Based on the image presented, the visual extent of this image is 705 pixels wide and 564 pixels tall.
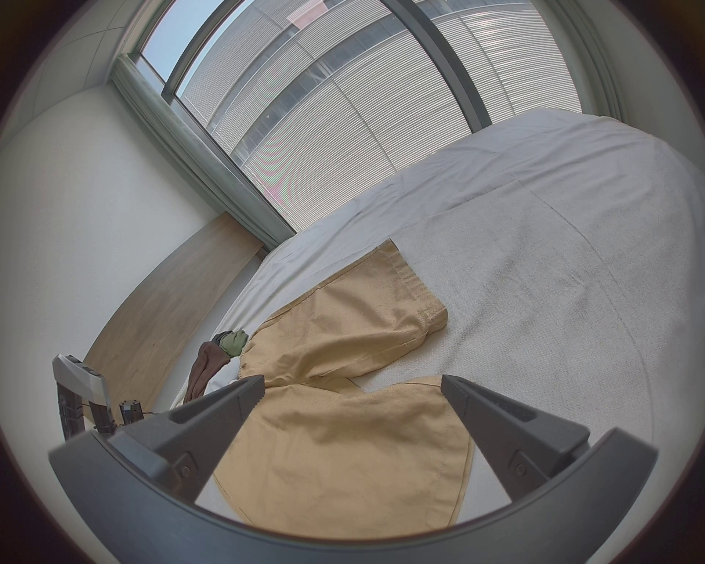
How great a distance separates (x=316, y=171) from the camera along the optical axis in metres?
1.104

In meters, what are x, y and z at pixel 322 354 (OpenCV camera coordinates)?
(-0.041, 0.099, 0.250)

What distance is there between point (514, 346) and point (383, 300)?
0.594ft

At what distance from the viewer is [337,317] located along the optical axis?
31.5 cm

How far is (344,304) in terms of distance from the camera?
333mm

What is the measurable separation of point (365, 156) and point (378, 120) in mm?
219

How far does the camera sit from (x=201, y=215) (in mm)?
1106

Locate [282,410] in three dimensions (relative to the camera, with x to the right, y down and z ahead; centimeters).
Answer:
(-10.3, 18.7, 23.7)

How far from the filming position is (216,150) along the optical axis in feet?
3.286

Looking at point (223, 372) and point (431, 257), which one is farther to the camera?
point (223, 372)

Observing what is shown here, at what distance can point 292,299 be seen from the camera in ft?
1.702

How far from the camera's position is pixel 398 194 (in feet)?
1.967

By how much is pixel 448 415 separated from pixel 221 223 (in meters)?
1.571

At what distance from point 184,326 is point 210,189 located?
0.934 metres

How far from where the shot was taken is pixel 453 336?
185mm

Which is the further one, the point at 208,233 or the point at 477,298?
the point at 208,233

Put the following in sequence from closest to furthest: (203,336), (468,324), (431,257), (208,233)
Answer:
(468,324)
(431,257)
(203,336)
(208,233)

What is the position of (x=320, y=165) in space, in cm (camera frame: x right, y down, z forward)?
(-20.3, -74.2, 107.5)

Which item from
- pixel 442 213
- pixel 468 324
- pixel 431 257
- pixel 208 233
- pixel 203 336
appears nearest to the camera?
pixel 468 324

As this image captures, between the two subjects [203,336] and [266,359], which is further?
[203,336]

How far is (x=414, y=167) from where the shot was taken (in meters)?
0.743

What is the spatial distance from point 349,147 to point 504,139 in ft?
2.691

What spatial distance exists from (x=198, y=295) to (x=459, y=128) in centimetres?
172.7
